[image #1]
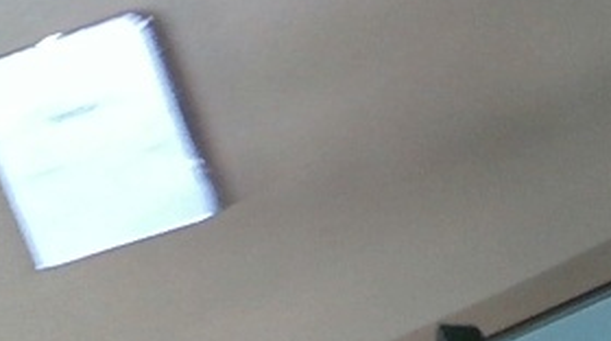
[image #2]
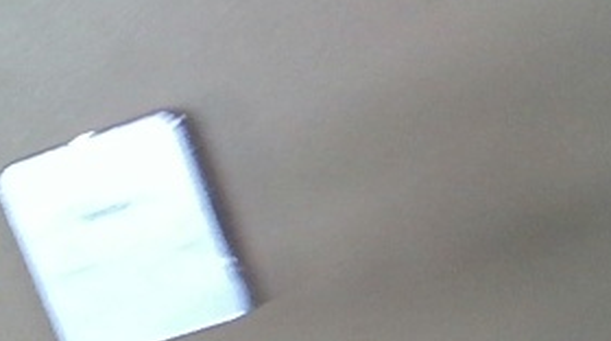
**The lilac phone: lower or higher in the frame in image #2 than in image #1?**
lower

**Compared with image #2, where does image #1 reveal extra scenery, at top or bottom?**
bottom

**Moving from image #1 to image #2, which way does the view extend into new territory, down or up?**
up

